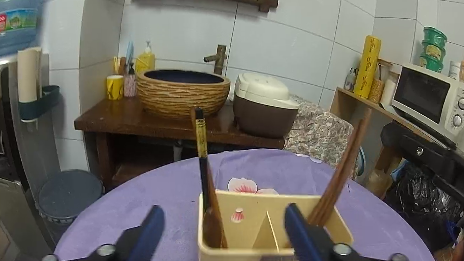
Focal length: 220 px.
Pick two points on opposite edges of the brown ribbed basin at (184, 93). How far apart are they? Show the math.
Real span ≈ 34.0 cm
Edge pixels: (136, 92), (227, 96)
Apparent span = √((227 − 136)² + (96 − 92)²) = 91 px
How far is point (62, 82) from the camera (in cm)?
62.0
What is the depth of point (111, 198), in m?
0.356
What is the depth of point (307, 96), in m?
1.174
